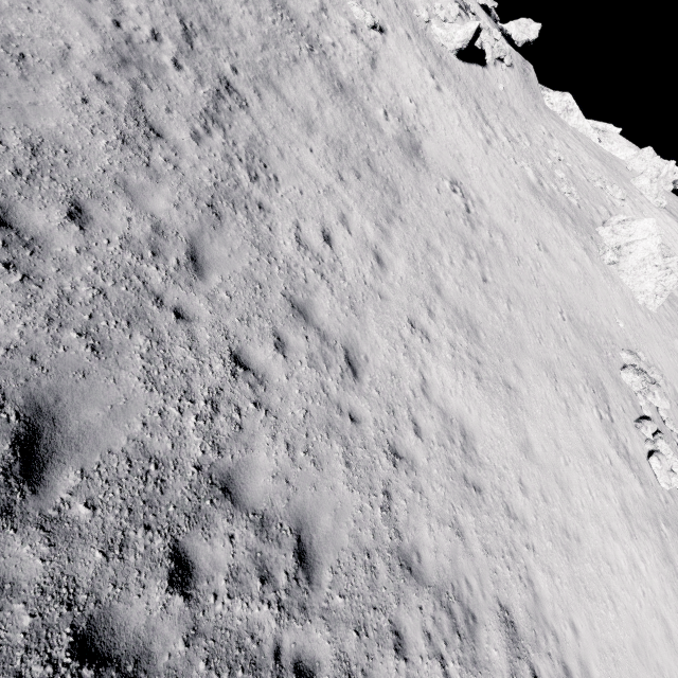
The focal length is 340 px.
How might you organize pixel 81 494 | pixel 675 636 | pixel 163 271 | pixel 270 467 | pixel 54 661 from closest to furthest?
pixel 54 661 < pixel 81 494 < pixel 270 467 < pixel 163 271 < pixel 675 636

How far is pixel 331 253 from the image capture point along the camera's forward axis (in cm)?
965

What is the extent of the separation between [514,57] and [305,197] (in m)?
41.1

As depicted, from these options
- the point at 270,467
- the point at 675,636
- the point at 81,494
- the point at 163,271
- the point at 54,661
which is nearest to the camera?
the point at 54,661

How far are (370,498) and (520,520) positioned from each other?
5.23 m

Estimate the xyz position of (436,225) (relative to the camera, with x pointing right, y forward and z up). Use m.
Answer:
(4.00, 13.85, 4.65)

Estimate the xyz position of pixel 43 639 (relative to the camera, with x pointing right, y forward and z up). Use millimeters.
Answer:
(-3044, 3498, -3099)

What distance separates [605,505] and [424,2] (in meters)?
34.7

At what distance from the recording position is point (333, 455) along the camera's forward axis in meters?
6.80

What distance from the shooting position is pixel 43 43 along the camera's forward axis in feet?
22.5

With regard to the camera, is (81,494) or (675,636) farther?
(675,636)

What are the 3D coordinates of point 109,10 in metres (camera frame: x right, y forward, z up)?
(-5.77, 8.52, 8.27)

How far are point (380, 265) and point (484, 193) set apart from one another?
10.8m

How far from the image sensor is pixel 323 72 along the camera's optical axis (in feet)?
47.4

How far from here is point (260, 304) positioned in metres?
7.34

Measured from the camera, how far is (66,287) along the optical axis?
16.8 feet

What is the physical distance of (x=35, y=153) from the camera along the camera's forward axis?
5.74 metres

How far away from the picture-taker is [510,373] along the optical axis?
11977 millimetres

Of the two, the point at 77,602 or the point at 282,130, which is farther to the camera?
the point at 282,130

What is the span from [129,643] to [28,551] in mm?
1550

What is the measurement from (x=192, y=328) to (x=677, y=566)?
1752 centimetres

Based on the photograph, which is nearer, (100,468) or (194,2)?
(100,468)

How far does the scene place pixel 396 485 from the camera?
7.45 metres
